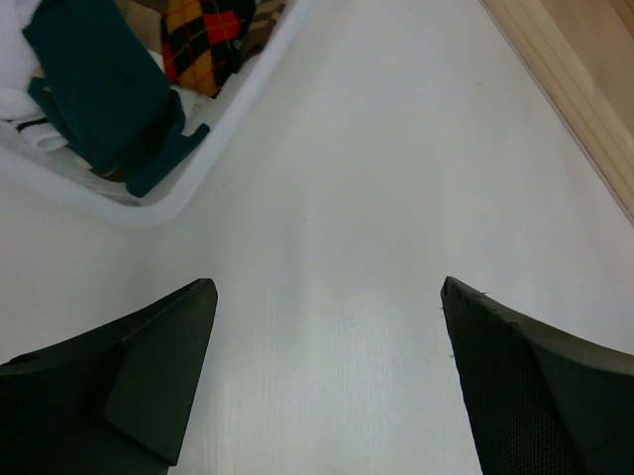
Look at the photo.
Prompt: distance from the spot at (x=248, y=428) to the spot at (x=552, y=303)?
(A) 0.679 metres
(B) 0.377 metres
Response: B

Prompt: Work out which of the spot at (x=552, y=303) and the spot at (x=120, y=145) is closer to the camera.
(A) the spot at (x=552, y=303)
(B) the spot at (x=120, y=145)
Response: B

Prompt: What's the distance from my viewpoint to the spot at (x=399, y=86)?
(A) 0.723 metres
(B) 0.277 metres
(C) 0.448 metres
(D) 0.172 metres
Response: C

